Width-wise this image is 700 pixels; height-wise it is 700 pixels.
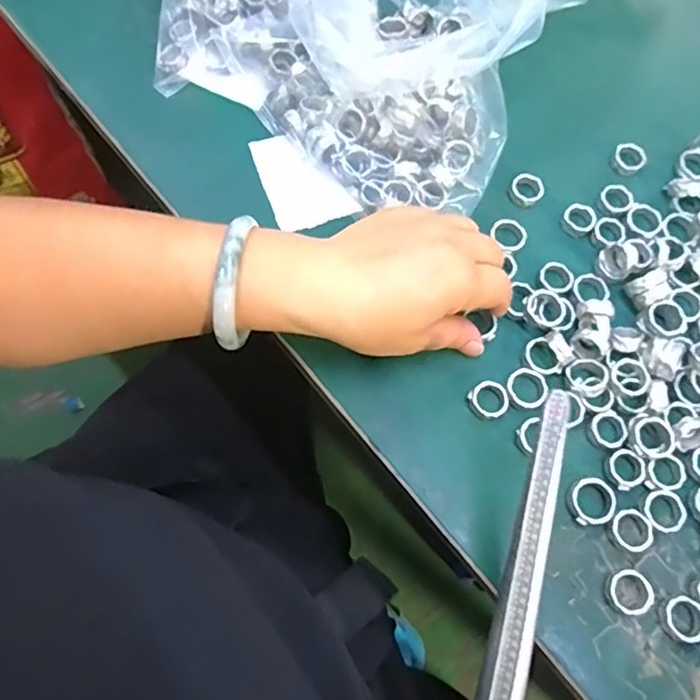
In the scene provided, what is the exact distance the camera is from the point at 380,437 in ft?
1.050

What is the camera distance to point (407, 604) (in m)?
0.946

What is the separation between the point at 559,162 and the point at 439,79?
0.109 m

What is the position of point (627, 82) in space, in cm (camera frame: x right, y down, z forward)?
(20.3, -19.6, 42.0)

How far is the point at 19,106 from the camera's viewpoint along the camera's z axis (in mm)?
864

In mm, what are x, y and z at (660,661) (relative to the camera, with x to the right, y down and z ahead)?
(156, 157, 289)

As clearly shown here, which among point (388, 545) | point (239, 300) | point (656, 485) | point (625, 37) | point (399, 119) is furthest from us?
point (388, 545)

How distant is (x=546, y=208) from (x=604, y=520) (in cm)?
19.5

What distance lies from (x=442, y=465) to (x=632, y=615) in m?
0.121

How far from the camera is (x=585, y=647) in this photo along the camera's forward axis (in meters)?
0.292

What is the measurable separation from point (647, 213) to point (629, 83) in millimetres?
116

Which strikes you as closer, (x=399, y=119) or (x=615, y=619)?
(x=615, y=619)

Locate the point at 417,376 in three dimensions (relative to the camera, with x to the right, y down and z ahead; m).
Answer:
(0.039, 0.016, 0.331)

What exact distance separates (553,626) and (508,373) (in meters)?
0.134

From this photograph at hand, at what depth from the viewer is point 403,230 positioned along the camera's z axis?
0.946 ft

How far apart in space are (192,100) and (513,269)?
0.254m

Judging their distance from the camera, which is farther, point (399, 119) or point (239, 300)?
point (399, 119)

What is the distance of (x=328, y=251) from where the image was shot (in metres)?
0.283

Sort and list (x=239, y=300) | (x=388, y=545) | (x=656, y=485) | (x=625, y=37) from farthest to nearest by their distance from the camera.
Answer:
1. (x=388, y=545)
2. (x=625, y=37)
3. (x=656, y=485)
4. (x=239, y=300)

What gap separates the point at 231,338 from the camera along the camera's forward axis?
28.5 cm

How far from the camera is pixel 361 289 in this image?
0.909ft

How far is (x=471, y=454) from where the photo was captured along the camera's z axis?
12.61 inches

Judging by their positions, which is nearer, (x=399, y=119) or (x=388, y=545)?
(x=399, y=119)
